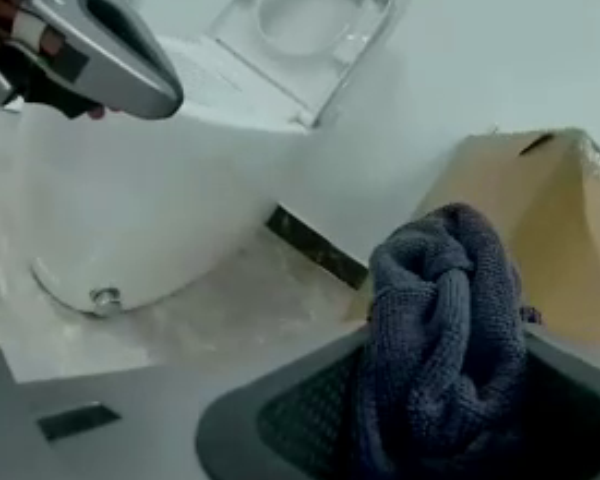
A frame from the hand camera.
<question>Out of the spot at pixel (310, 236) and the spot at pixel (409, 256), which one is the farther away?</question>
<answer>The spot at pixel (310, 236)</answer>
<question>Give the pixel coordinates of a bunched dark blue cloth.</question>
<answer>(437, 330)</answer>
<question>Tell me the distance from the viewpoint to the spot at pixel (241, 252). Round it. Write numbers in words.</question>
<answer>One hundred three centimetres</answer>
